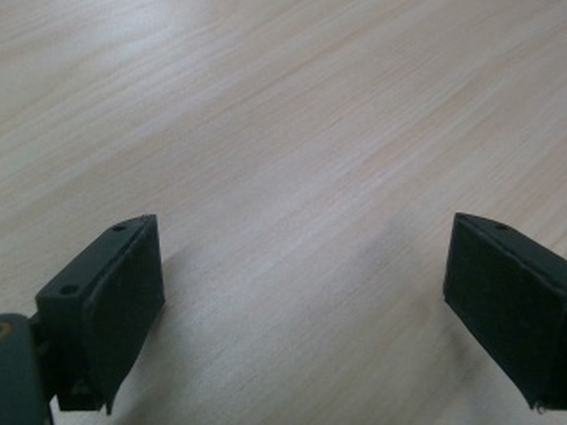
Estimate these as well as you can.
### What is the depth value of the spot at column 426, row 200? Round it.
Approx. 0.13 meters.

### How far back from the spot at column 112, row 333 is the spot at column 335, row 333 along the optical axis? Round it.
Approx. 0.04 meters.

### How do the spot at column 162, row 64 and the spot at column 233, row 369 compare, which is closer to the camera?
The spot at column 233, row 369.

